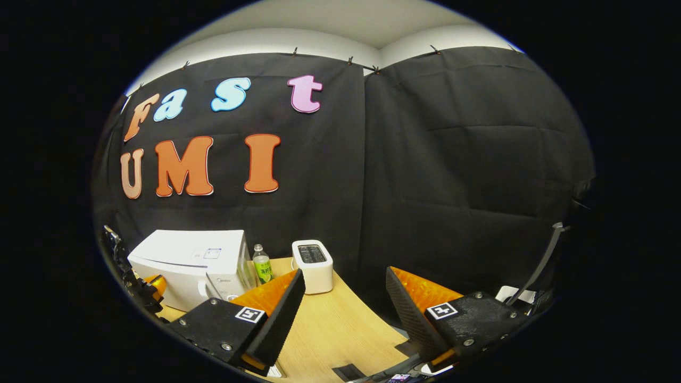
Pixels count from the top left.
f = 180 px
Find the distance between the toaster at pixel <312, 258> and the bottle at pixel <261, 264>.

18.8 cm

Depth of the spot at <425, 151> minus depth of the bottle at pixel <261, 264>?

19.2 cm

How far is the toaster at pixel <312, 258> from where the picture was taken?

56.0 cm

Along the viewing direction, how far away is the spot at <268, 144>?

72.2 cm

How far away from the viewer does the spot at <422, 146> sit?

71.1 cm

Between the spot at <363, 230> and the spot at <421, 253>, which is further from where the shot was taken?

the spot at <363, 230>

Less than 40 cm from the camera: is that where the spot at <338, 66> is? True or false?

false

